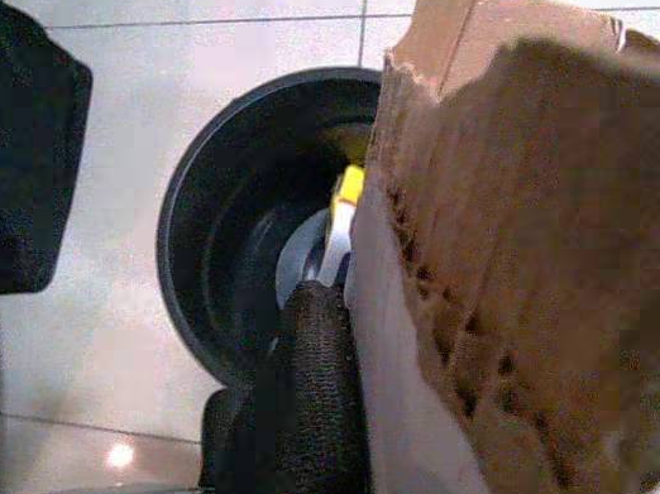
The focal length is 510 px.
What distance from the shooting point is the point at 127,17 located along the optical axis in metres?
0.656

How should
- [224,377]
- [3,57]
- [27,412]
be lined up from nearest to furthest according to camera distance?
[224,377], [3,57], [27,412]

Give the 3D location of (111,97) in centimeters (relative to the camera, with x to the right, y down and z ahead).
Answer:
(-27.8, -19.0, 64.0)

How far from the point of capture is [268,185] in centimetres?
45.5

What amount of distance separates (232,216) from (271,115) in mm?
109

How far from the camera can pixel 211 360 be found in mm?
345

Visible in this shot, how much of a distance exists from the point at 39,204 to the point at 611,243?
63.0 centimetres

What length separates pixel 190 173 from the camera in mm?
352

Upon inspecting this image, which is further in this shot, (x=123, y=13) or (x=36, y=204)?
(x=123, y=13)

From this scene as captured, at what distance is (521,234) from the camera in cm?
5.8

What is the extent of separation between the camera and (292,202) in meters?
0.511

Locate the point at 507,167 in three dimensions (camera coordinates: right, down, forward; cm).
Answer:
(2.1, -0.9, 6.1)

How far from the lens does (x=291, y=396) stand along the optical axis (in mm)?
62

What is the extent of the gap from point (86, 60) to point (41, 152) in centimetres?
16.6

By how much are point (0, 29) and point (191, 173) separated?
33.0 centimetres

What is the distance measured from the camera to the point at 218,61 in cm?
62.6

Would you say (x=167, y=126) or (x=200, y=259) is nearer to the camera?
(x=200, y=259)

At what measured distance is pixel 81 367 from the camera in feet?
1.966

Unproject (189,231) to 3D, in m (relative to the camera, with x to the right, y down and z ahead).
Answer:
(-0.106, -0.011, 0.375)

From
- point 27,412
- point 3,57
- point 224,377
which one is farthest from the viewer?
point 27,412

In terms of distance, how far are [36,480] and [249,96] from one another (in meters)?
0.553

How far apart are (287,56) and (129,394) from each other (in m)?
0.446

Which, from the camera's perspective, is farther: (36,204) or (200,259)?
(36,204)
